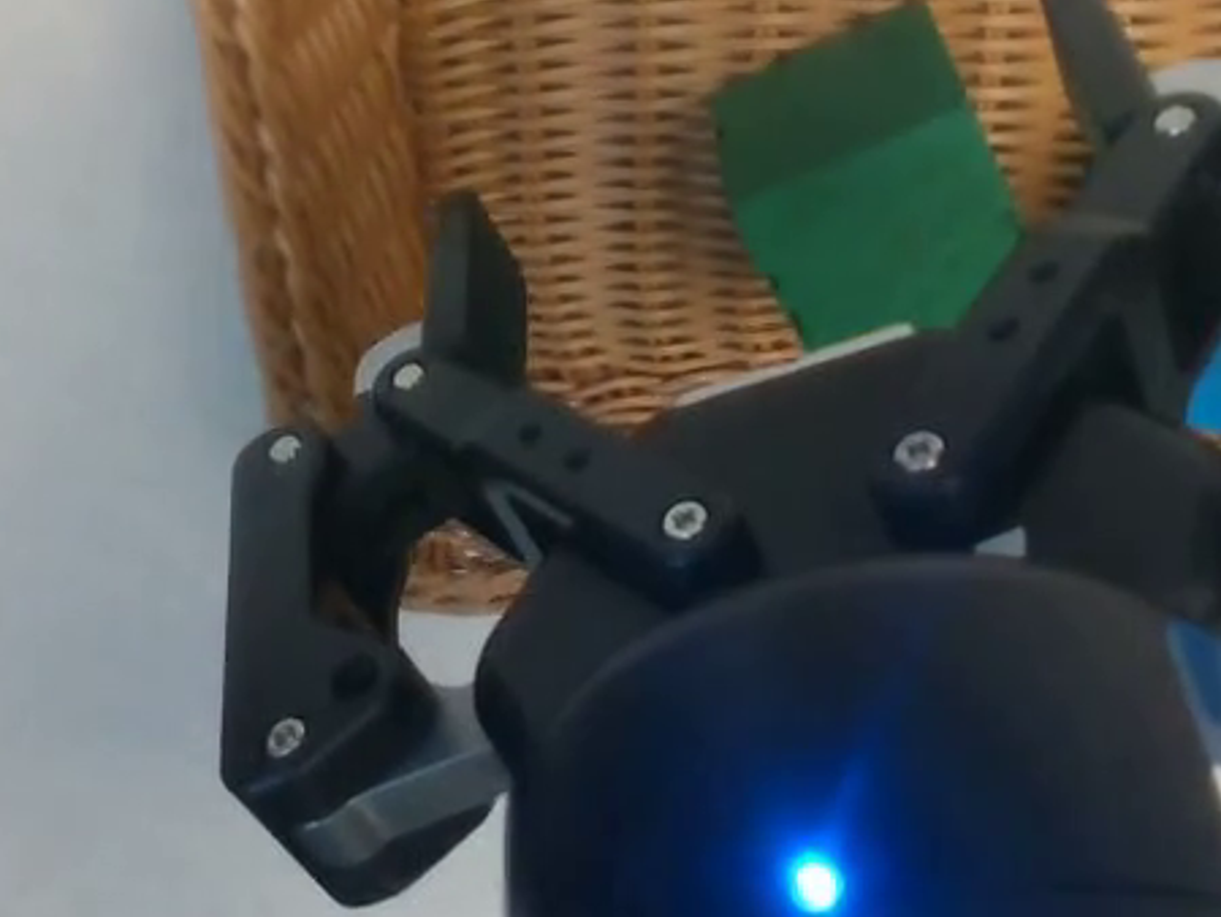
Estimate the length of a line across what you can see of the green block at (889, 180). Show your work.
True size ~ 4.7 cm
Edges: (747, 243), (983, 140)
Size in the image = sqrt((983 - 747)**2 + (243 - 140)**2) = 257 px
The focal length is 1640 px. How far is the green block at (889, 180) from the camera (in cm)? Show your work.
Depth = focal length * true size / size in the image = 1640 * 4.7 / 257 = 30.0 cm
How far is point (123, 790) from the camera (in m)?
0.515
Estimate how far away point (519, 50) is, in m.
0.357
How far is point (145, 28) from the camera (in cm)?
37.0
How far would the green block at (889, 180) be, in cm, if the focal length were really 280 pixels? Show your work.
Depth = focal length * true size / size in the image = 280 * 4.7 / 257 = 5.1 cm
